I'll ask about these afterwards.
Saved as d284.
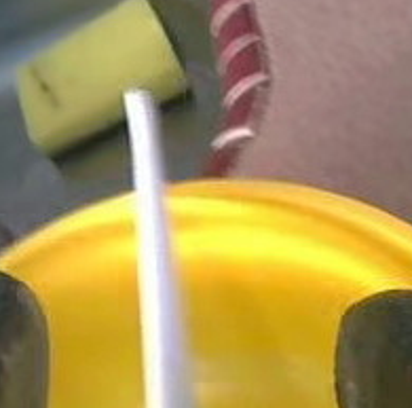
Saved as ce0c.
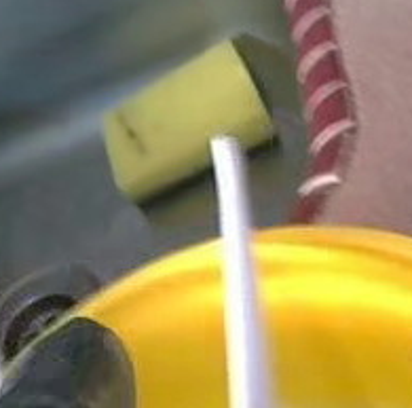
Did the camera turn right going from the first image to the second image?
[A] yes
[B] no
B
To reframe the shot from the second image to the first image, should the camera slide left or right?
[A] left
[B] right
B
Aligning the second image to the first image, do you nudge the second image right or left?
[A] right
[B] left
B
